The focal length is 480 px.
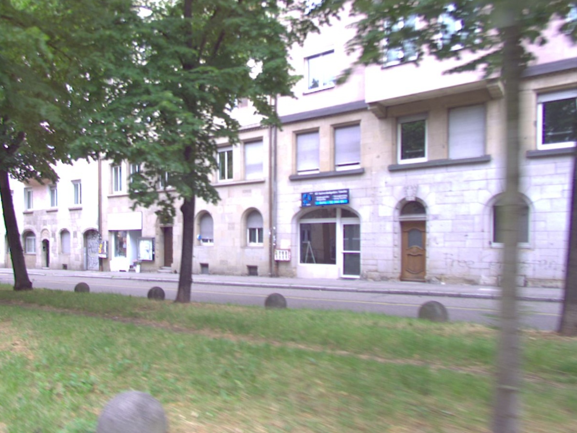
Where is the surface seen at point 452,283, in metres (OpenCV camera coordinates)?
(5.59, 2.30, 17.60)

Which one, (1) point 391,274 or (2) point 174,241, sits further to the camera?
(2) point 174,241

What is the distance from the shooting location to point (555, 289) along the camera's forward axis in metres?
15.5

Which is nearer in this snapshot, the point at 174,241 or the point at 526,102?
the point at 526,102

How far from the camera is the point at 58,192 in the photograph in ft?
105

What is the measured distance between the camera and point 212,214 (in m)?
23.7

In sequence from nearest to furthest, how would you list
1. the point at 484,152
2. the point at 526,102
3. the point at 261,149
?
the point at 526,102 < the point at 484,152 < the point at 261,149

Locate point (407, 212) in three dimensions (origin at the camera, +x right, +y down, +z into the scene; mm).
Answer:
(4645, -119, 20116)

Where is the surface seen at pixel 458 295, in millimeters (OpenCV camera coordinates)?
(4917, 2292, 14928)

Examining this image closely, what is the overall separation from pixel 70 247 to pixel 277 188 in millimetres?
17382

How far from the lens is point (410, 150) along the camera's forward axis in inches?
850

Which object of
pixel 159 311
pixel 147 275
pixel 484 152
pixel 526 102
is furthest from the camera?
pixel 147 275

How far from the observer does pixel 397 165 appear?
18.7 metres

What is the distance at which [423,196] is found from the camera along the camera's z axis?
1823 centimetres

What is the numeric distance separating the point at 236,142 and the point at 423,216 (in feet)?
35.0

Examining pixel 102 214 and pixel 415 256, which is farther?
pixel 102 214

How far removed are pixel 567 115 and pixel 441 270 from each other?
25.9 ft

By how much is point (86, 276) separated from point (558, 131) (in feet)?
78.4

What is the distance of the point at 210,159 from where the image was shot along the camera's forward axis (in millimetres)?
9698

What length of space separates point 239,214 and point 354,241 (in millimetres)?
5764

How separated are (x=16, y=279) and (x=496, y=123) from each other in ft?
54.3

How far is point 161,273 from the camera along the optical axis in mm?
25645

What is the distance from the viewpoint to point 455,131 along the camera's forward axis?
58.9 feet
